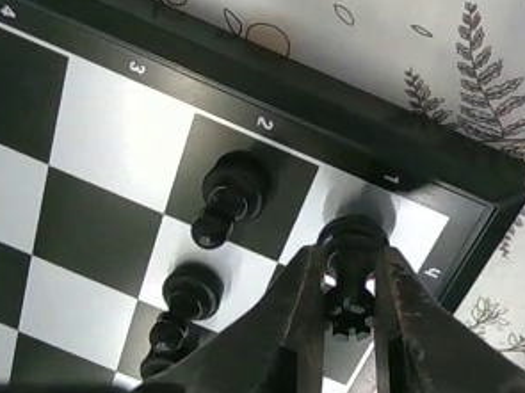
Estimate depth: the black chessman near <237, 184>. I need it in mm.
About 162 mm
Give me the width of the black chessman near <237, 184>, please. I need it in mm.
About 14 mm
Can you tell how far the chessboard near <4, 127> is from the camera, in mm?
About 172 mm
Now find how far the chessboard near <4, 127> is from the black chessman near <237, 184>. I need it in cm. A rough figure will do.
About 6 cm
